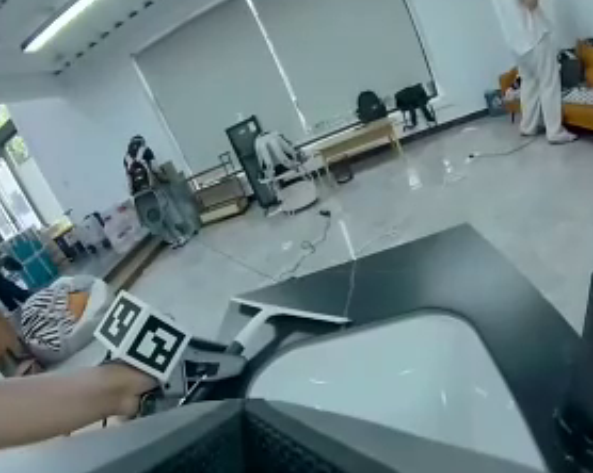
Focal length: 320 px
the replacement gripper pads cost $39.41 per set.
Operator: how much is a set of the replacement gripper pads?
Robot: $39.41 per set
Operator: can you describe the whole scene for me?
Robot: it's a tilted view of a room with pale walls, a shiny grey floor and large covered windows. a hand with a marker-covered device is in the foreground by a dark surface with a white, glossy shape in it. further back there's a wooden bench with dark bags near it, cables on the floor and a person in white clothes standing on the right.
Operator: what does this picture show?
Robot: it shows a tilted view of a bright room with a hand holding a device with black and white square markers next to a dark surface.
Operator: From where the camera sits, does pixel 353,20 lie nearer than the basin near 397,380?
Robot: Nope
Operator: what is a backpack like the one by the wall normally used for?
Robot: it's used for carrying your things around on your back.
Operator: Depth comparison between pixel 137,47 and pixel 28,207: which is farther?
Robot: Pixel 28,207
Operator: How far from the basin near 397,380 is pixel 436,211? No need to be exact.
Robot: 7 feet
